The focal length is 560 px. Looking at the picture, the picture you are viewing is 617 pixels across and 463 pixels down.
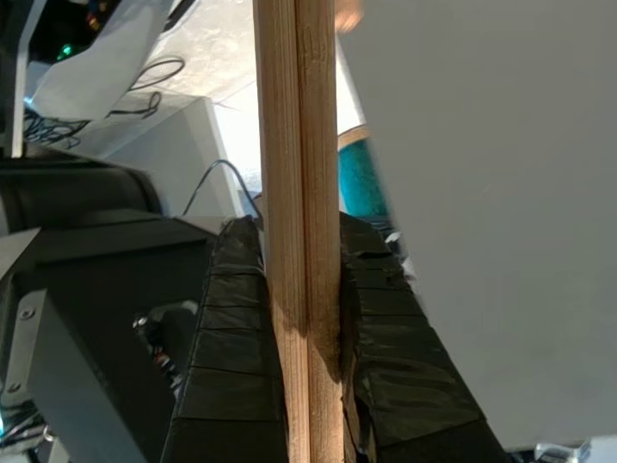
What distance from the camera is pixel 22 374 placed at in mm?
420

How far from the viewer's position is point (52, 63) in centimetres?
78.2

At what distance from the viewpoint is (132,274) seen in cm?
42.2

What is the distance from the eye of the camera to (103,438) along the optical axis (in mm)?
347

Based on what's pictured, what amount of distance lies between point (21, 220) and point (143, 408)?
0.20m

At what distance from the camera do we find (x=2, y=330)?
15.16 inches

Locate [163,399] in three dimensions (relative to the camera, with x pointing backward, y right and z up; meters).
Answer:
(-0.350, -0.094, -0.109)

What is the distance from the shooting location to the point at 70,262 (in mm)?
400

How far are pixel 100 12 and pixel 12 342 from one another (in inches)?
21.03

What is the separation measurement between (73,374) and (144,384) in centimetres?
5.6

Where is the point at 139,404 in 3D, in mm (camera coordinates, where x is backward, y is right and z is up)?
(-339, -107, -110)

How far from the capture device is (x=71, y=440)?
384mm

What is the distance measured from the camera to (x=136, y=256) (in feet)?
1.43
